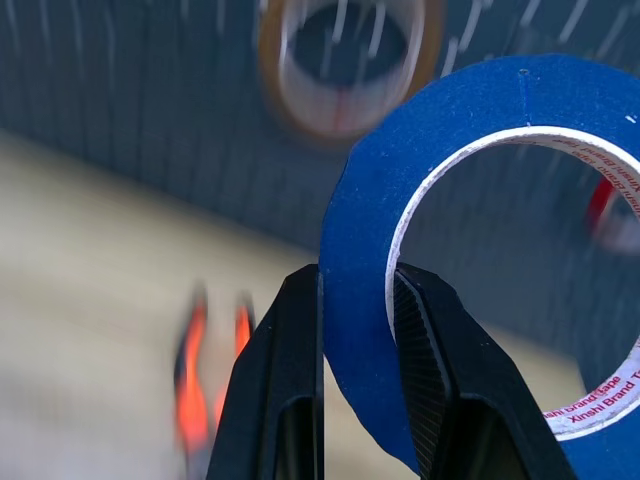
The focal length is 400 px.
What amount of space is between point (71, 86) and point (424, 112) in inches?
11.71

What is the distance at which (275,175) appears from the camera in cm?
30.8

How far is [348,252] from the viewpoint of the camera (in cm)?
9.4

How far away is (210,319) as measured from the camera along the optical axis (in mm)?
296

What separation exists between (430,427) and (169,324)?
25.3cm

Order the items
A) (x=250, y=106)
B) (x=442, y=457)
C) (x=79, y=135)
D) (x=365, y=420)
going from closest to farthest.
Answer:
1. (x=442, y=457)
2. (x=365, y=420)
3. (x=250, y=106)
4. (x=79, y=135)

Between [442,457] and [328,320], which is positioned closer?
[442,457]

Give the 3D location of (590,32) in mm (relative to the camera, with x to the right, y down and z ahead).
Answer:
(152, -114, 216)

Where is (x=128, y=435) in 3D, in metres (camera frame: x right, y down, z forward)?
(-0.110, 0.116, 0.230)

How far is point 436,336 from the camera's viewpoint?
0.226 ft

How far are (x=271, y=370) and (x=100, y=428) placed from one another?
22.2 centimetres

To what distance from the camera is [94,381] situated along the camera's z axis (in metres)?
0.244

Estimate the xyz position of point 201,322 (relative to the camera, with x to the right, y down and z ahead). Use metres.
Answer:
(-0.084, 0.062, 0.293)

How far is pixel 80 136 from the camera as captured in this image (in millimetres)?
319

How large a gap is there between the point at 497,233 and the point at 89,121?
33.3 centimetres

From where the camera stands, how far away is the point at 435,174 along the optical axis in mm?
95

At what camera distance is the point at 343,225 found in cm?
9.5

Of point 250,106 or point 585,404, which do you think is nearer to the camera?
point 585,404

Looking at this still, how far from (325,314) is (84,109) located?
299 mm

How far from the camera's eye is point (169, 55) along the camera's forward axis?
0.857ft

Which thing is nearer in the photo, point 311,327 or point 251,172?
point 311,327

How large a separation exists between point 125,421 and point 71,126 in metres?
0.231

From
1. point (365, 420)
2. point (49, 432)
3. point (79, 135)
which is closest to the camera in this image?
point (365, 420)
